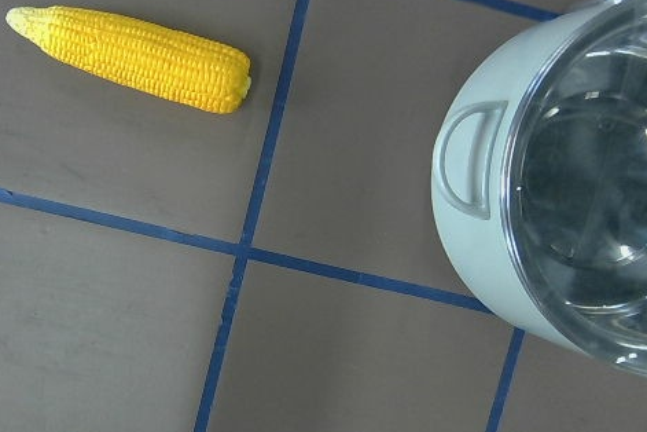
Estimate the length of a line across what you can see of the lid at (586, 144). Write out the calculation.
Physical size: about 19.9 cm
Edge pixels: (586, 24), (586, 351)
Size in pixels = 351 - 24 = 327 px
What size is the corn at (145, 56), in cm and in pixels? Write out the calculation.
Physical size: about 18.4 cm
Edge pixels: (8, 15), (248, 87)
Size in pixels = sqrt((248 - 8)^2 + (87 - 15)^2) = 251 px
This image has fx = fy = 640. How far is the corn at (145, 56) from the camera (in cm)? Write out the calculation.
Distance = focal length * physical size / size in pixels = 640 * 18.4 / 251 = 46.9 cm
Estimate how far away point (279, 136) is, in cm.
50.6
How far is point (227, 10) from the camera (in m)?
0.50
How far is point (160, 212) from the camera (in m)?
0.51
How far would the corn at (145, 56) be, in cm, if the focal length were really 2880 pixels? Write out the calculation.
Distance = focal length * physical size / size in pixels = 2880 * 18.4 / 251 = 211.1 cm
